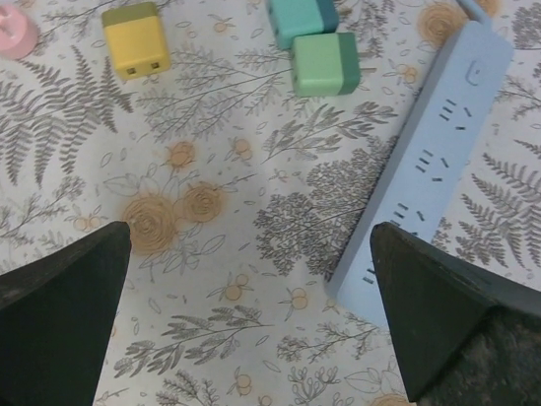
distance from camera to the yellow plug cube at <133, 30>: 30.2 centimeters
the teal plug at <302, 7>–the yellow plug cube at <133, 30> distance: 12.3 centimeters
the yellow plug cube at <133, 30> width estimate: 4.0 centimeters
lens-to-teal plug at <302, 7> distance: 31.2 centimeters
